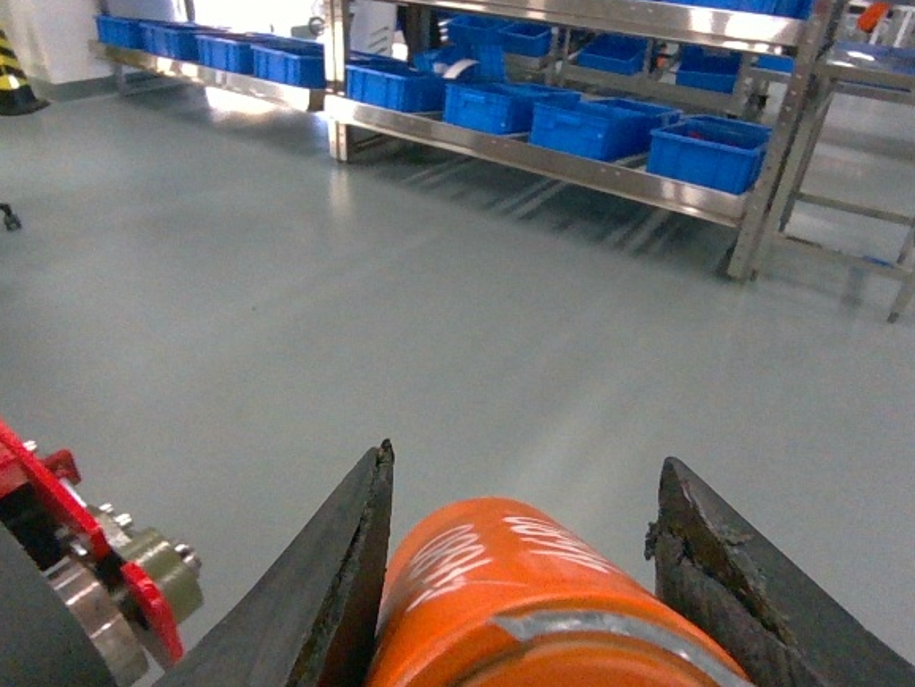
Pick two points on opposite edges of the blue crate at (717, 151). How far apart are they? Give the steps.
True size ≈ 37.7 cm
Opposite edges: (653, 136), (762, 163)
Size in pixels = √((762 − 653)² + (163 − 136)²) = 112 px
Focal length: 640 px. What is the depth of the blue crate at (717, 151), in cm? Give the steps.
Depth = focal length × true size / size in pixels = 640 × 37.7 / 112 = 215.4 cm
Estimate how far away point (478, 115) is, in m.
2.674
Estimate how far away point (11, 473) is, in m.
0.454
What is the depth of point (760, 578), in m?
0.072
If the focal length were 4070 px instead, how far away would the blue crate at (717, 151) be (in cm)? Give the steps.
Depth = focal length × true size / size in pixels = 4070 × 37.7 / 112 = 1370.0 cm
